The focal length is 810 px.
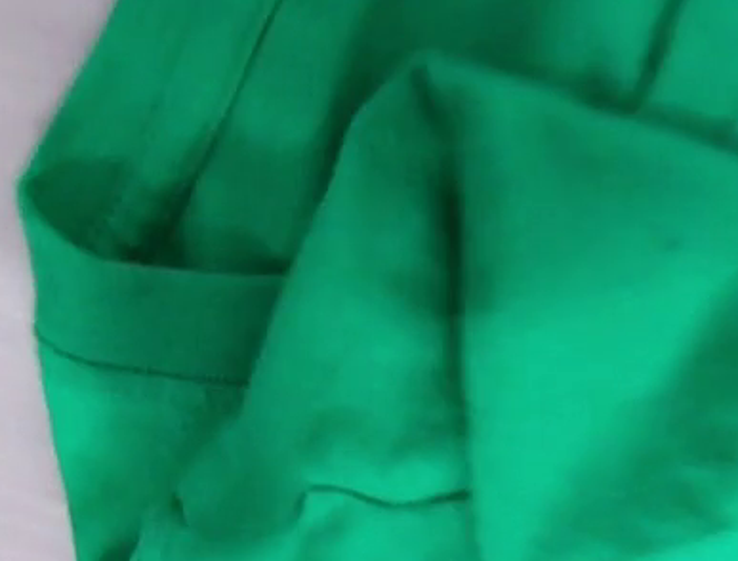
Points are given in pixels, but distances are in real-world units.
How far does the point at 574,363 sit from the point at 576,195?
28mm

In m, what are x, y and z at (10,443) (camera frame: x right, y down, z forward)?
(-0.067, 0.028, 0.133)

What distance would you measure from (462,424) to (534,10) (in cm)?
6.9

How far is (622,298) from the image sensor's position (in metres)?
0.127

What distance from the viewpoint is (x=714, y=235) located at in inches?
4.95

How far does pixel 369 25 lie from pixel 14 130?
59 millimetres

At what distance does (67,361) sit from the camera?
12.7 centimetres

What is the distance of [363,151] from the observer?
0.119m

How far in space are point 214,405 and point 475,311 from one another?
4.6 centimetres

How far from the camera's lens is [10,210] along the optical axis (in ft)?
0.400

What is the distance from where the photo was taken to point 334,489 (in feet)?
0.445

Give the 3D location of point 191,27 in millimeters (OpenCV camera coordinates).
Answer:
(-28, -38, 115)

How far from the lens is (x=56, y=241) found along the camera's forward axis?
0.120 m

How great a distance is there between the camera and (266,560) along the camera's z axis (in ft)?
0.444

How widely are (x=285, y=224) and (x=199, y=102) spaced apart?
0.077ft

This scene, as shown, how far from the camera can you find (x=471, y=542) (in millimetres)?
144

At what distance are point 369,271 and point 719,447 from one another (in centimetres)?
7.0

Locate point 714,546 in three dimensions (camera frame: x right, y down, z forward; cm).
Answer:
(6.5, 5.1, 13.8)
